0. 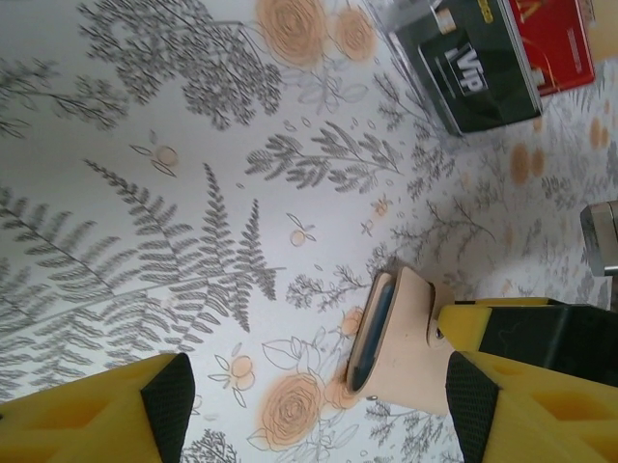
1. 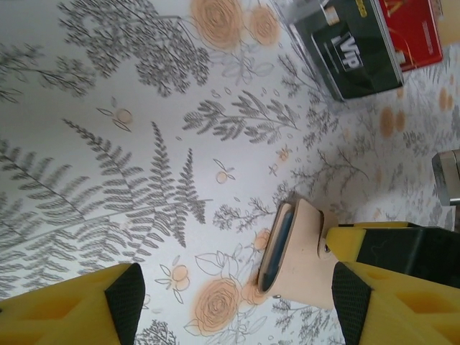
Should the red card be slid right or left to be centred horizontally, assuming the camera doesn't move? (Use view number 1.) left
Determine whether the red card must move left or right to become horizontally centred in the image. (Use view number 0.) left
